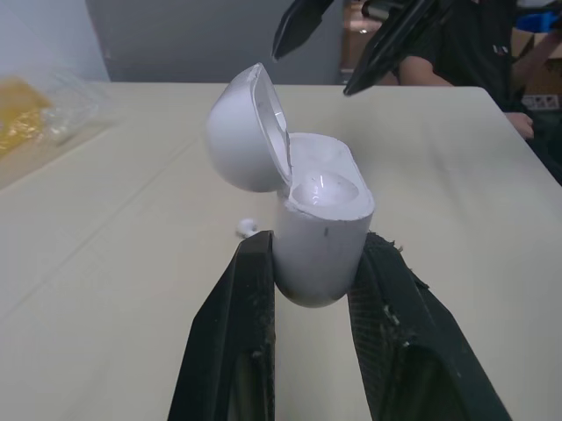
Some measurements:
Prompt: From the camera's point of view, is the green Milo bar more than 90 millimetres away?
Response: No green Milo bar in view

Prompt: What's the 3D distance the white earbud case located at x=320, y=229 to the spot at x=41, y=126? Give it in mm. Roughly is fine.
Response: 493

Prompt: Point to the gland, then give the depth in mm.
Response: Gland not visible

